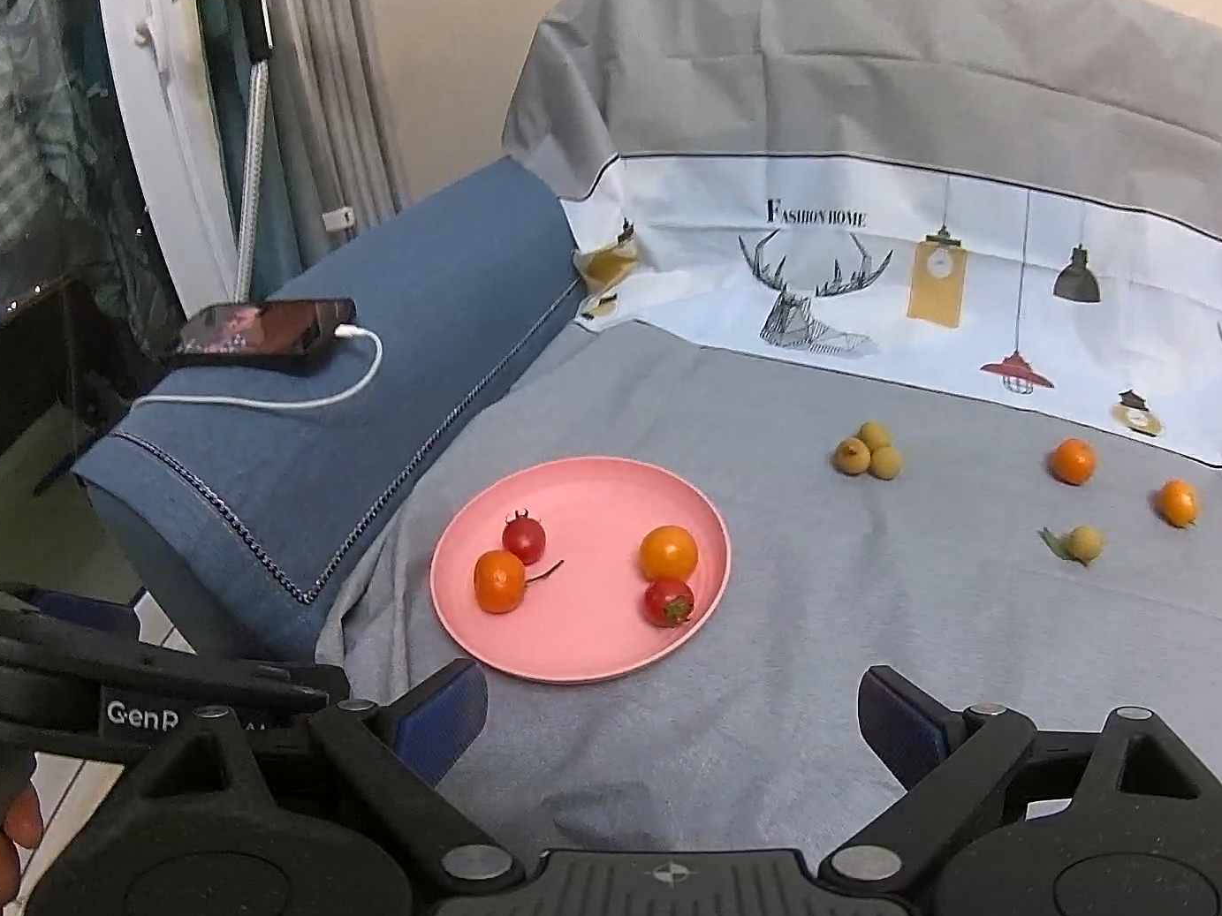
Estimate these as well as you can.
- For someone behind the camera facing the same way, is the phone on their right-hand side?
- No
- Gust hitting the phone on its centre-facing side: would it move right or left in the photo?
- Left
